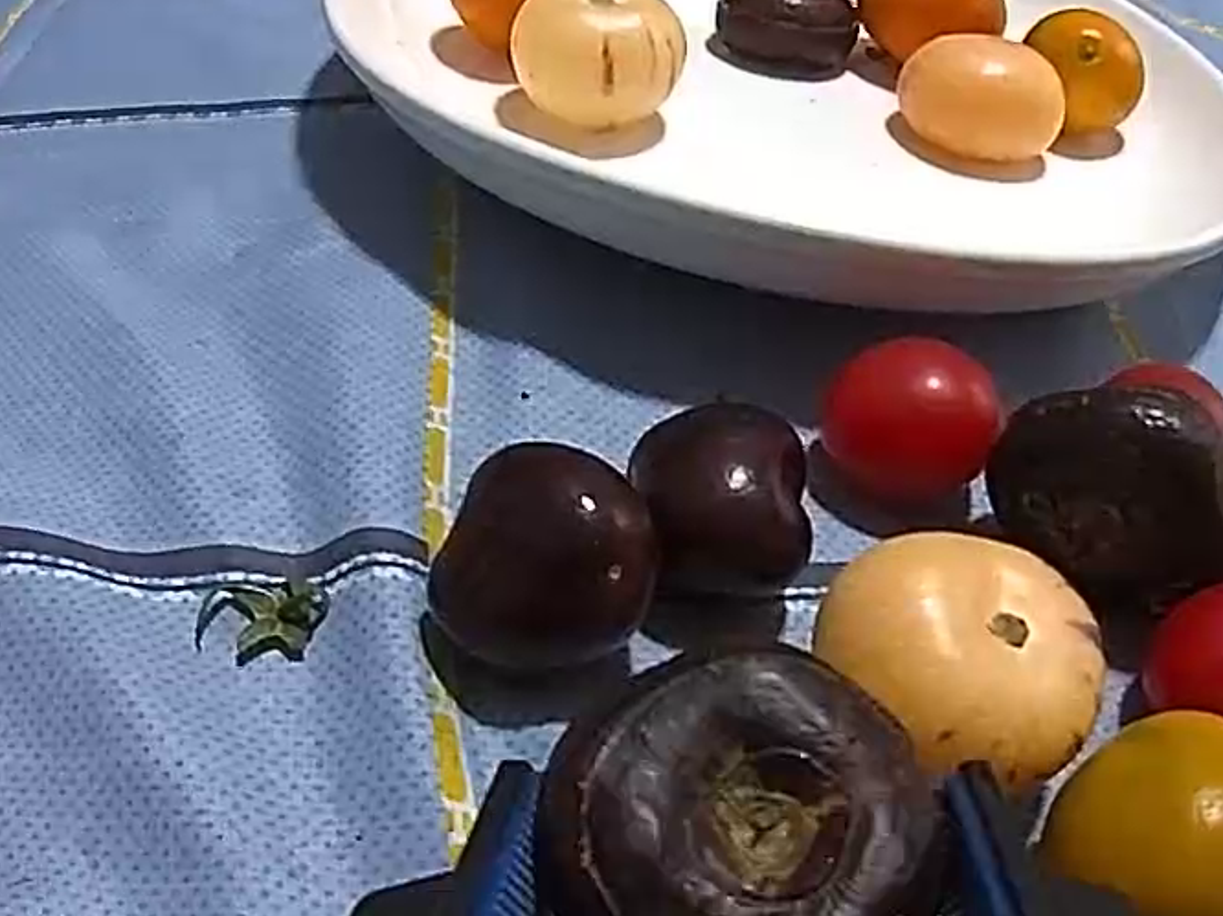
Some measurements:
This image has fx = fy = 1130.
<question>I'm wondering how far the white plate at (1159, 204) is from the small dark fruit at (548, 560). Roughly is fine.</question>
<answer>21 cm</answer>
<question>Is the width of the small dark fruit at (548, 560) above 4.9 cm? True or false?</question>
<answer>false</answer>
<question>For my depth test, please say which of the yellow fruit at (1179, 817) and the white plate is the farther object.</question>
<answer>the white plate</answer>
